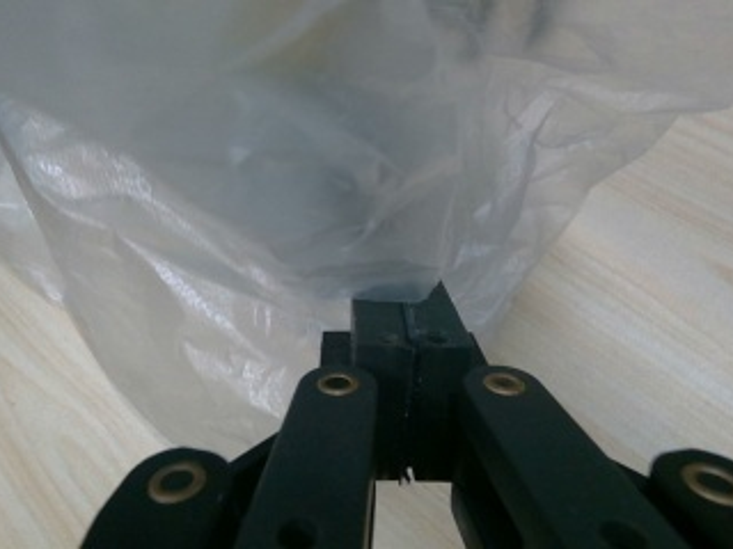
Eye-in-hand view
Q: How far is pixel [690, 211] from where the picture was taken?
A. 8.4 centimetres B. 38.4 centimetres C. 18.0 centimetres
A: C
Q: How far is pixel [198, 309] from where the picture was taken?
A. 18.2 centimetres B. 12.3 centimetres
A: A
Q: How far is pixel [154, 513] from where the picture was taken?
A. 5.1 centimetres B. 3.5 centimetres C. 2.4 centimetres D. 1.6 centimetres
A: A
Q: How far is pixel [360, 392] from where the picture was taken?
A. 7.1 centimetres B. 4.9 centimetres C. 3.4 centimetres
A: A
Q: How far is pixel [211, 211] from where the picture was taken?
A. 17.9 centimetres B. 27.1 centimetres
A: A
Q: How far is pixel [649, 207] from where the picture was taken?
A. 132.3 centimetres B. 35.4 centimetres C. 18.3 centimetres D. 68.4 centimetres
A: C
